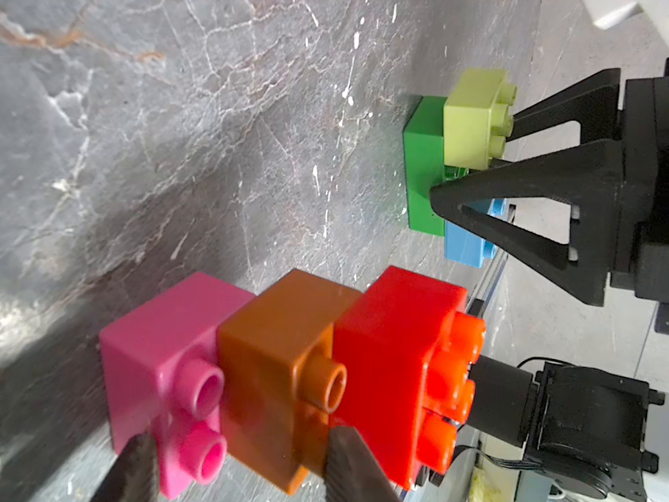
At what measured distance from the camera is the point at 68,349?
0.09 meters

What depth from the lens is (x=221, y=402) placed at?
10.1 centimetres

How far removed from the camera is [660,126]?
0.669 feet

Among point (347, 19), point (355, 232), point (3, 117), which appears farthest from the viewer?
point (355, 232)

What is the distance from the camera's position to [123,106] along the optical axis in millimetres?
82

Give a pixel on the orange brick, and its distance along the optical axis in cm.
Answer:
(270, 370), 9.1 cm

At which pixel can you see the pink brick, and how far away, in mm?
(153, 348), 87 mm

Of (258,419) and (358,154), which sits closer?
(258,419)

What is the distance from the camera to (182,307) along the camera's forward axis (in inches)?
3.91

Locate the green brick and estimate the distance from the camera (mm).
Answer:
(423, 150), 236 mm

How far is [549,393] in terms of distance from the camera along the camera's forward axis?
469 mm

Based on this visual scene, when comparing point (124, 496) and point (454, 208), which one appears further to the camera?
point (454, 208)

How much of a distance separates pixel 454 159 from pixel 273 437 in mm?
168

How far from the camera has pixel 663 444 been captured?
43.7 cm

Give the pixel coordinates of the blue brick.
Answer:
(463, 245)

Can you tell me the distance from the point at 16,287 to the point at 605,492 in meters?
0.50

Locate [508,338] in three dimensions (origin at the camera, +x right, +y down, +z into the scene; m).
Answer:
(0.268, 0.127, 0.840)

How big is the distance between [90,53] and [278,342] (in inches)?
2.46

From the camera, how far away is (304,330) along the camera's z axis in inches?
3.84

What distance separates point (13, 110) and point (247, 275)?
8.2 centimetres

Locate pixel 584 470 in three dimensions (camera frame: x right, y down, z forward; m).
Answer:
(0.198, 0.166, 0.453)
